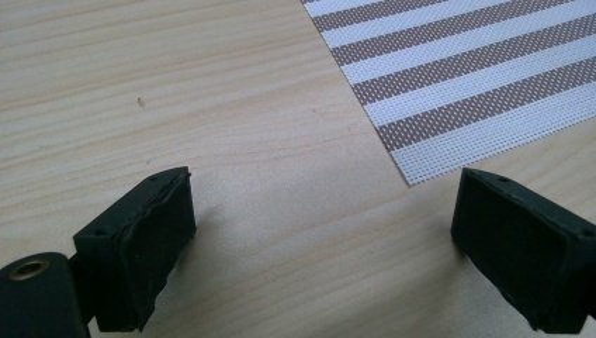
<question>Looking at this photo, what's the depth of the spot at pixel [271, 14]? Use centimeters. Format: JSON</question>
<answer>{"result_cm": 14.9}</answer>
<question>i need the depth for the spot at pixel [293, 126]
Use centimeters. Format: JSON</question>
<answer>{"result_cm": 11.9}</answer>
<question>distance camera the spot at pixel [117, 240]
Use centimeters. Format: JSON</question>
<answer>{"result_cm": 5.9}</answer>
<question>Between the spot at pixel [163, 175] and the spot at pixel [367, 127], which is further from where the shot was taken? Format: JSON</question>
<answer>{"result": "spot at pixel [367, 127]"}</answer>
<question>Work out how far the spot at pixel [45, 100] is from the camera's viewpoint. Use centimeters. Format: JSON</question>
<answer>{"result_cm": 12.4}</answer>
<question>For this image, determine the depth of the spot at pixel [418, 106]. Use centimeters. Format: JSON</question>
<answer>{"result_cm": 12.3}</answer>
